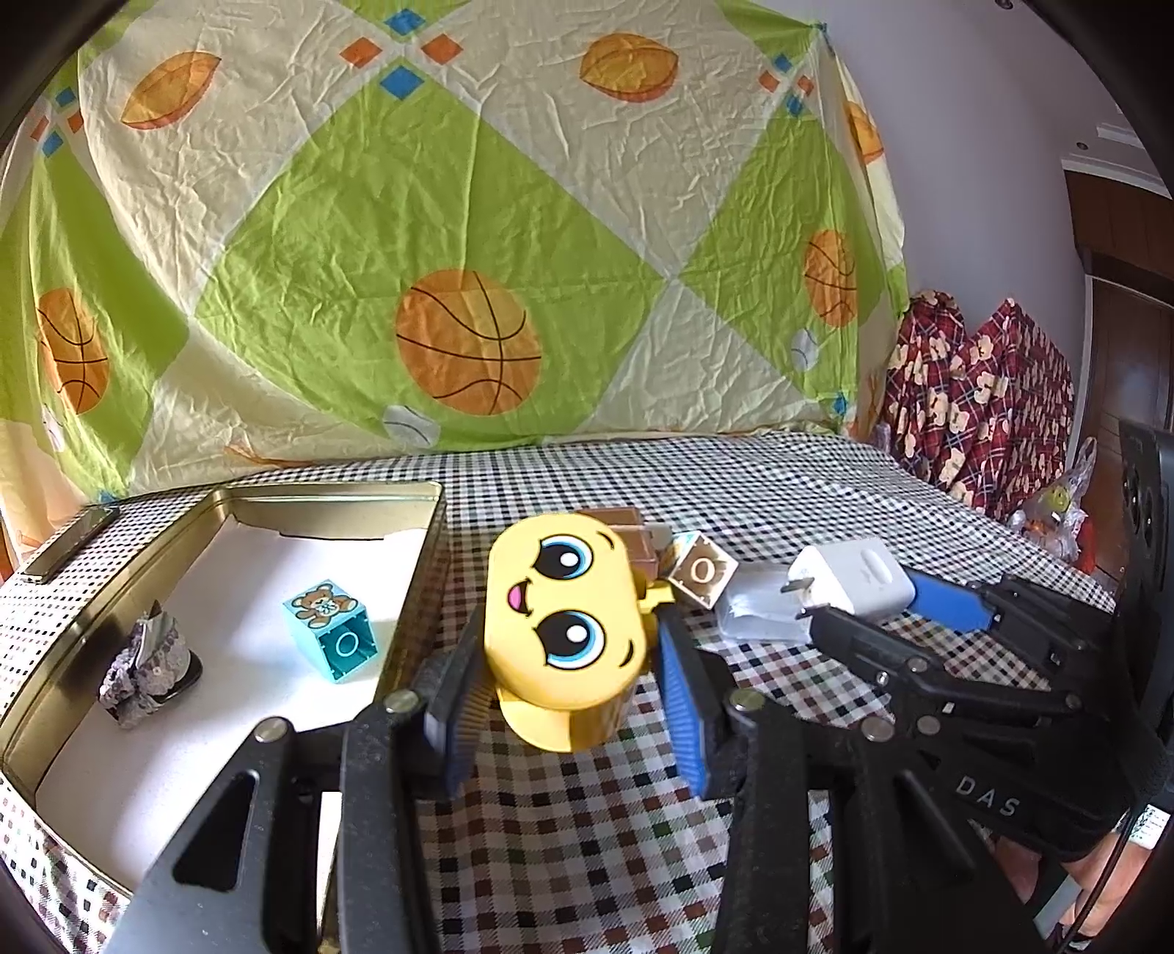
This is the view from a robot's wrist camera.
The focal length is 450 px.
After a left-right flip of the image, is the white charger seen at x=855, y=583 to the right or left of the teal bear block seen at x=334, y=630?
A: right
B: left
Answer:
B
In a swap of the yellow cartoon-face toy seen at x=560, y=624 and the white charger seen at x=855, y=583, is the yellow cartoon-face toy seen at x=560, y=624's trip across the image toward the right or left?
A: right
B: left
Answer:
A
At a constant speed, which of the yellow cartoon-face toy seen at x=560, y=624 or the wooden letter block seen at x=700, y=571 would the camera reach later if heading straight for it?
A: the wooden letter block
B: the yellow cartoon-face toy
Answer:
A
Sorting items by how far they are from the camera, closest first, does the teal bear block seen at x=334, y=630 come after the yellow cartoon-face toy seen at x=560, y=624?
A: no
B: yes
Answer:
B
